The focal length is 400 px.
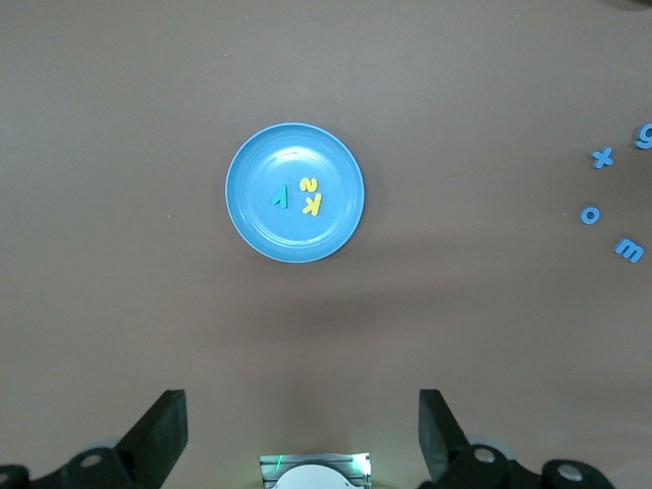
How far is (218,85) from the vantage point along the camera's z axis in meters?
0.552

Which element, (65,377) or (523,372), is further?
(65,377)

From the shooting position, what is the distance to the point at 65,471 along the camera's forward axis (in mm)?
100

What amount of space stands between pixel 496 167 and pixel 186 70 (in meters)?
0.458

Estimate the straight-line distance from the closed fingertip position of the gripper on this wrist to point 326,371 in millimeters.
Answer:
506

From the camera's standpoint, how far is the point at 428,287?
608 mm

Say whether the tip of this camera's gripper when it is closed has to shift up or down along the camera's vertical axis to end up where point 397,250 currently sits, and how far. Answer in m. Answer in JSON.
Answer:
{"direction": "up", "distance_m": 0.061}

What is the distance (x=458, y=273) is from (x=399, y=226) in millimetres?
117

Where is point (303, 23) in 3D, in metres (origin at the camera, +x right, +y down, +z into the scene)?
(-0.035, -0.303, 0.528)

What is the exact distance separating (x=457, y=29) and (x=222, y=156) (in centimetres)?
36.7

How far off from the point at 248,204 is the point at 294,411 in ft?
1.179

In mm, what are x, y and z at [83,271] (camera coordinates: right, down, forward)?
(-396, 36, 629)

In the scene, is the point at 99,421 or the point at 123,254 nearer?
the point at 123,254

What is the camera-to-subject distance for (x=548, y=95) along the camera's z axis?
1.754ft

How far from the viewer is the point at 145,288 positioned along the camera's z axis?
63.1 centimetres

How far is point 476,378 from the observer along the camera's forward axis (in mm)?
640

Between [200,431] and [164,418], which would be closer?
[164,418]

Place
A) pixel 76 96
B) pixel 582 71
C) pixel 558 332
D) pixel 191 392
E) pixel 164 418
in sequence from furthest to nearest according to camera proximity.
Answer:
pixel 191 392 > pixel 558 332 > pixel 76 96 > pixel 582 71 > pixel 164 418

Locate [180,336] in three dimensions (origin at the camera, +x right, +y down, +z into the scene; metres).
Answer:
(-0.245, 0.144, 0.648)

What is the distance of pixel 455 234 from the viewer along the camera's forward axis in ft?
1.924

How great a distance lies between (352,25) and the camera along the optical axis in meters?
0.526

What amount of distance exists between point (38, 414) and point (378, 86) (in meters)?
0.799

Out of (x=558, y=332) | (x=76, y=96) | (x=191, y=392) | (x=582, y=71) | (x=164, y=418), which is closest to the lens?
(x=164, y=418)

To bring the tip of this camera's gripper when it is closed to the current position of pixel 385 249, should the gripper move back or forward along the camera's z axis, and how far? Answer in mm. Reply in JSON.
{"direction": "forward", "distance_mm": 433}

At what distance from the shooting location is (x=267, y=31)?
0.533 m

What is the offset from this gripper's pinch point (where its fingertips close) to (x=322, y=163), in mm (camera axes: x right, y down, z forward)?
(1, -184, 400)

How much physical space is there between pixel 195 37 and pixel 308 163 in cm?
23.1
